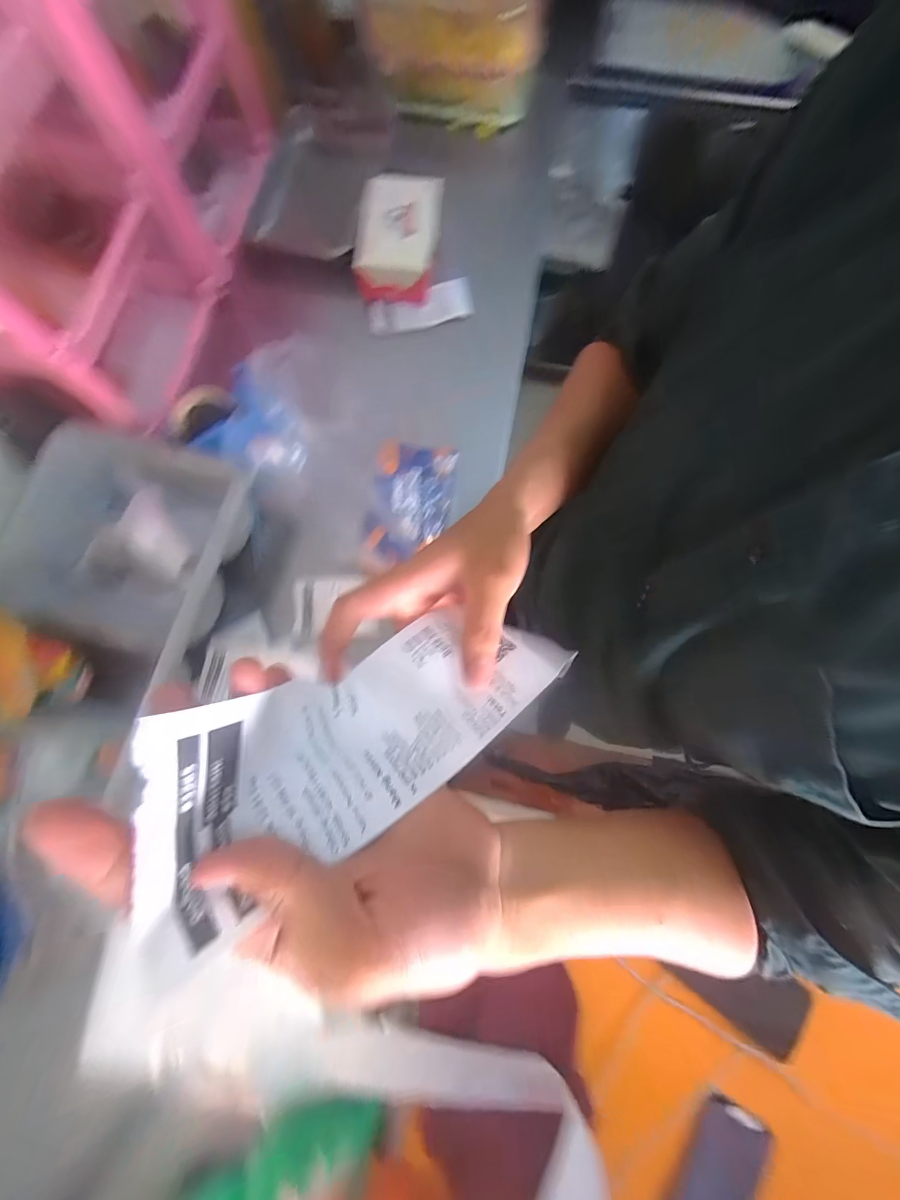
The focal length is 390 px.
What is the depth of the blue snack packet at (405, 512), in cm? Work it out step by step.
Opposite edges: (391, 441), (391, 565)
True span: about 17.0 cm
Apparent span = 565 - 441 = 124 px
Distance = focal length * true span / apparent span = 390 * 17.0 / 124 = 53.5 cm
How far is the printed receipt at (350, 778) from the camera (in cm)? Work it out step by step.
Opposite edges: (145, 964), (571, 653)
True span: about 25.0 cm
Apparent span = sqrt((571 - 145)^2 + (964 - 653)^2) = 527 px
Distance = focal length * true span / apparent span = 390 * 25.0 / 527 = 18.5 cm
